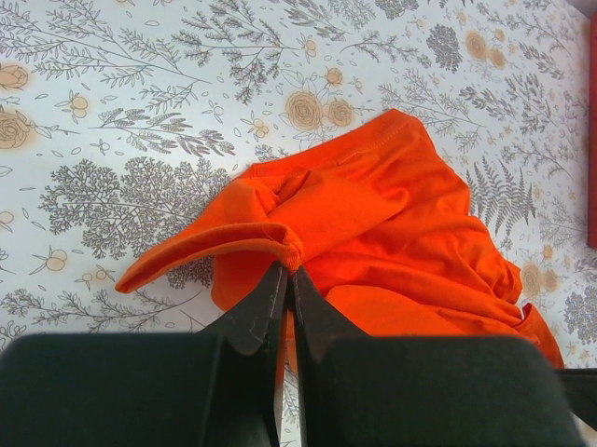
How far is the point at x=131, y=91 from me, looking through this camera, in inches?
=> 11.3in
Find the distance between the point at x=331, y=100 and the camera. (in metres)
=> 0.367m
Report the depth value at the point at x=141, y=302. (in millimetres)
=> 274mm
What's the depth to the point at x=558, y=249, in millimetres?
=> 498mm
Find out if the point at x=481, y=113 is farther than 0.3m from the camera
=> Yep
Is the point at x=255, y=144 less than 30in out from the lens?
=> Yep
